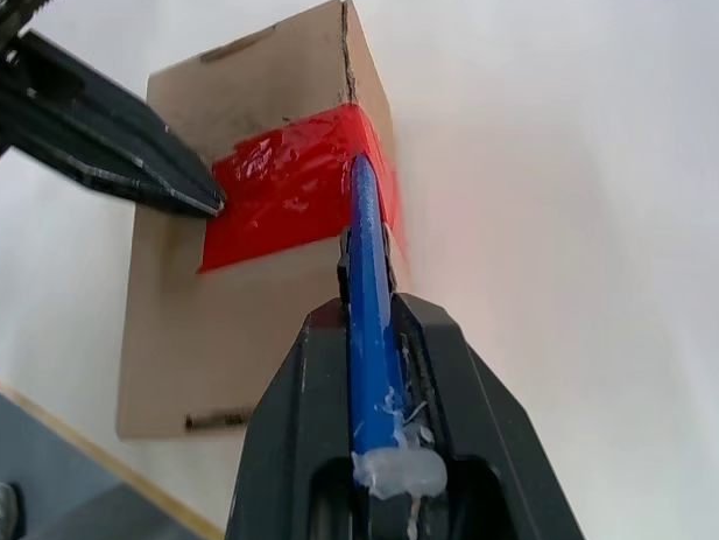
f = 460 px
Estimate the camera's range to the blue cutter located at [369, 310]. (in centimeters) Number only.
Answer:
7.3
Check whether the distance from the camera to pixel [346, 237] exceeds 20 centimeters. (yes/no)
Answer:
no
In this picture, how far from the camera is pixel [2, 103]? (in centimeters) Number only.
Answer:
12.6
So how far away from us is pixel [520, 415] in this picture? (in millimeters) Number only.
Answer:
65
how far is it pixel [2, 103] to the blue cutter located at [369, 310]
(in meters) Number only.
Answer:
0.127
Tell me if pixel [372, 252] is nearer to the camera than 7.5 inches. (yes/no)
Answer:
yes
